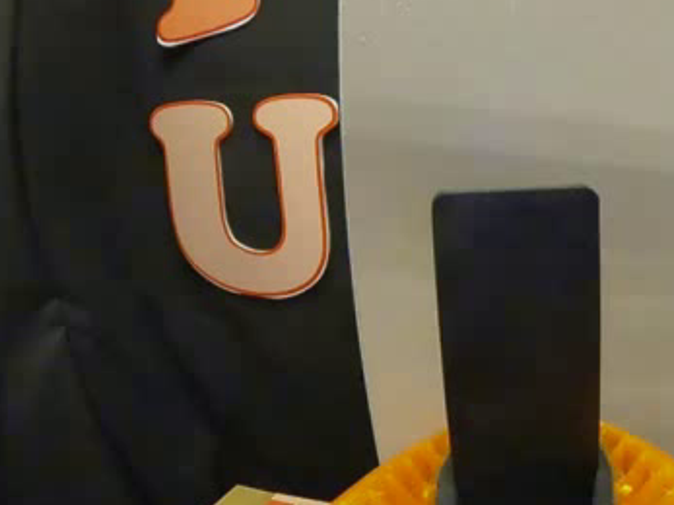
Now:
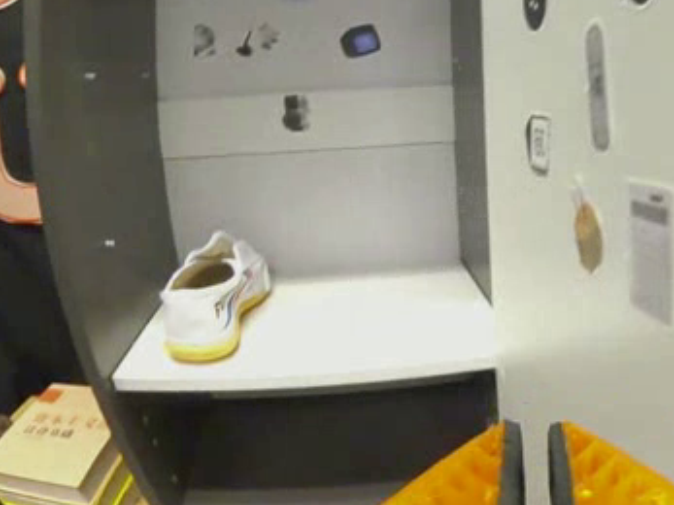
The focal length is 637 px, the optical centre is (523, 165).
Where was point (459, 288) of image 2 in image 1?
out of view
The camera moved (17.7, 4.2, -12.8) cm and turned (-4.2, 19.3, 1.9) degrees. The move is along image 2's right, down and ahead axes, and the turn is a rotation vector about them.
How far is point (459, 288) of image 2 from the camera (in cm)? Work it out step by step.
Same point in image 1: out of view, so can't triangulate
Estimated depth ~ 67.5 cm
